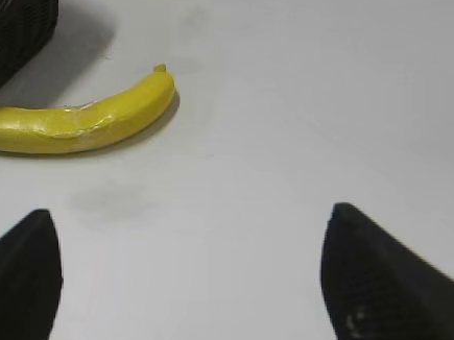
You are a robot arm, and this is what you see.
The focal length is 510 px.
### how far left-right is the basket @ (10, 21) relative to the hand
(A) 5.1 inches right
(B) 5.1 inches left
(B) 5.1 inches left

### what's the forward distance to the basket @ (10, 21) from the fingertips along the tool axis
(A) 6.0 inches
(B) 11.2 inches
(B) 11.2 inches

